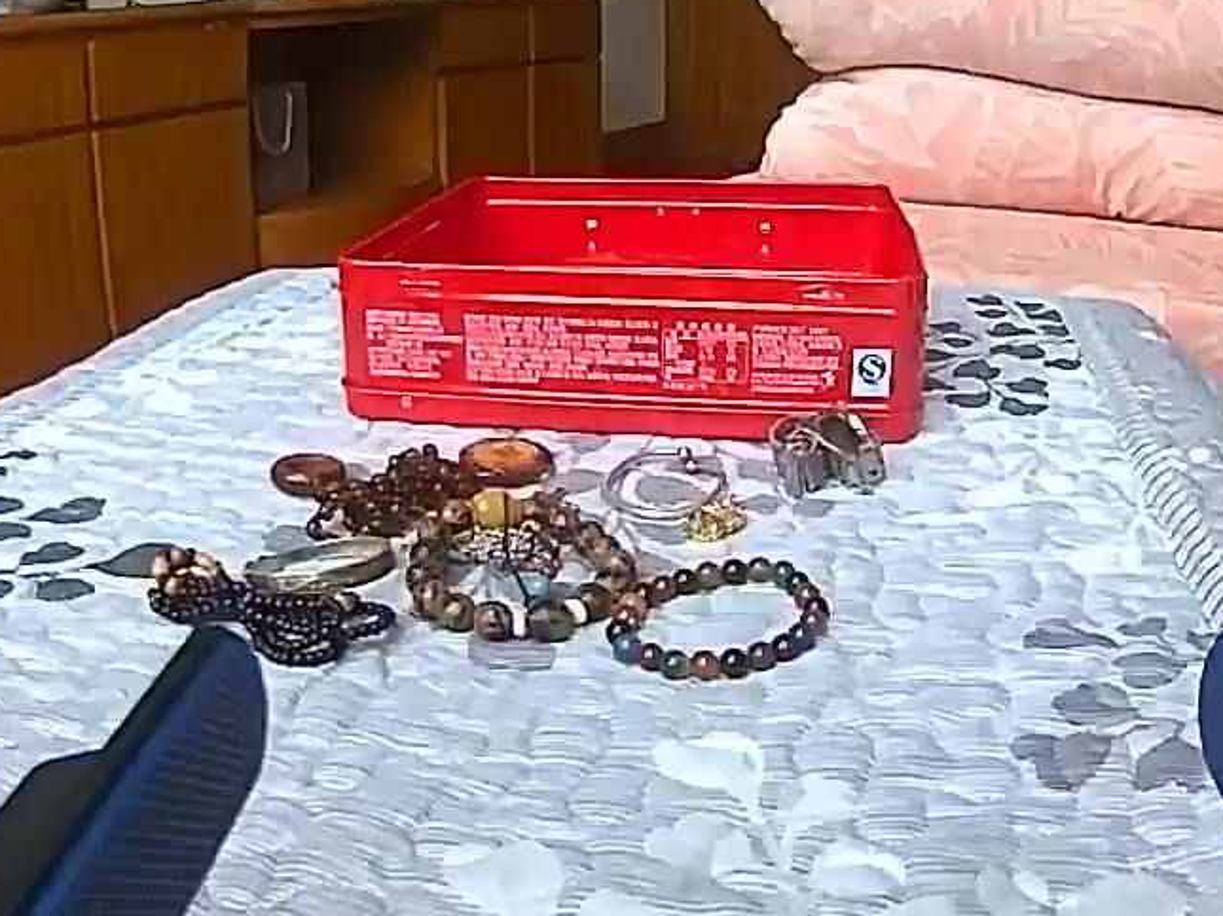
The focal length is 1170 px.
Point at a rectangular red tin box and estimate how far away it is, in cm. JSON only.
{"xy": [630, 315], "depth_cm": 46.5}
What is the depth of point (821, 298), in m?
0.459
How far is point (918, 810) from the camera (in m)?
0.247
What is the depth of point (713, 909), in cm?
21.4
